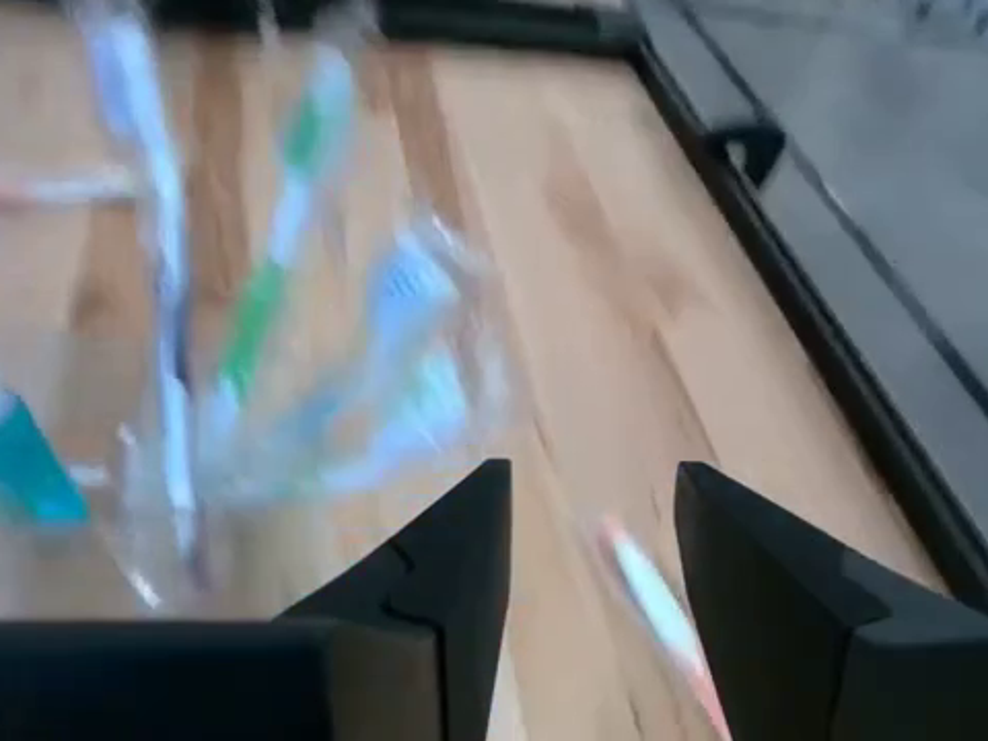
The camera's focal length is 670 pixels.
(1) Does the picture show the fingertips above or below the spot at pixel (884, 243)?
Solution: below
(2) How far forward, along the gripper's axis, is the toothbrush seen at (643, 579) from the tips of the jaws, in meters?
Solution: 0.149 m
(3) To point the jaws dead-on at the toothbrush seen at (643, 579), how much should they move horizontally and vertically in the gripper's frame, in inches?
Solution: 1.5 in right and 5.3 in down
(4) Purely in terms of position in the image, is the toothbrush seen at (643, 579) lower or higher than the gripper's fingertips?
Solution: lower
